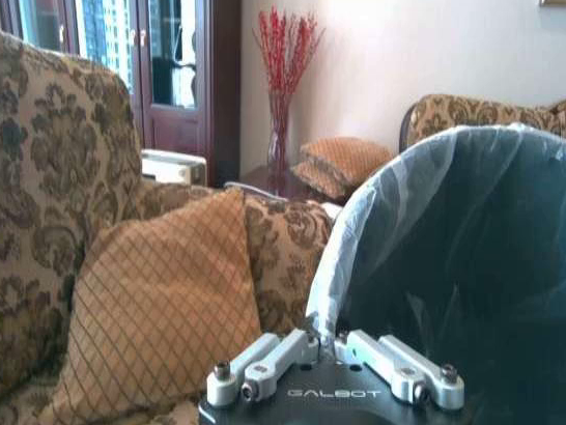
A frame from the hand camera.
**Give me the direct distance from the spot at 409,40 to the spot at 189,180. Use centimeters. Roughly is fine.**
143

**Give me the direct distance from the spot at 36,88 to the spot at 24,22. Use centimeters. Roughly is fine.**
215

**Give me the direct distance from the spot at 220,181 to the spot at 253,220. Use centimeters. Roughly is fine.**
122

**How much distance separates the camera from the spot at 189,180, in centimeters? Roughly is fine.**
177

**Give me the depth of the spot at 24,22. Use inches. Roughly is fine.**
95

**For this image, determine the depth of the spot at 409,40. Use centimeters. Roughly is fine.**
199

